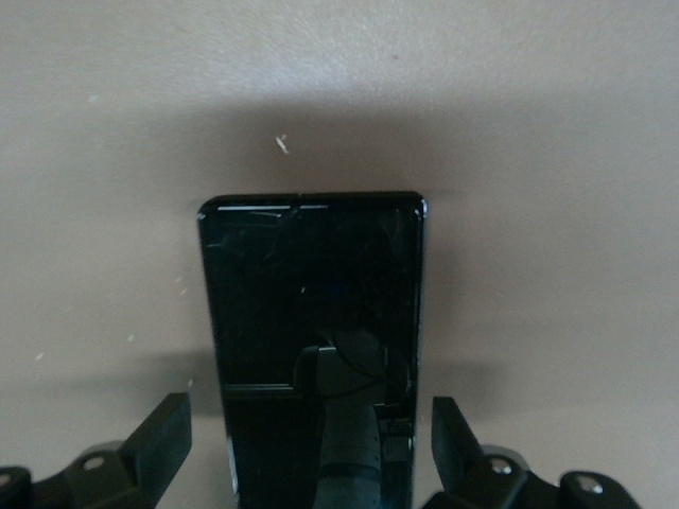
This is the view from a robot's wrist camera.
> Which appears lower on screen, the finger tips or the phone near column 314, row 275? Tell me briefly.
The finger tips are lower in the camera image.
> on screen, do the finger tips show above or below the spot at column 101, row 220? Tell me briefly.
The finger tips appear below the spot at column 101, row 220 in the image.
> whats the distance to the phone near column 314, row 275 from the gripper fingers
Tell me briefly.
0.065 m.
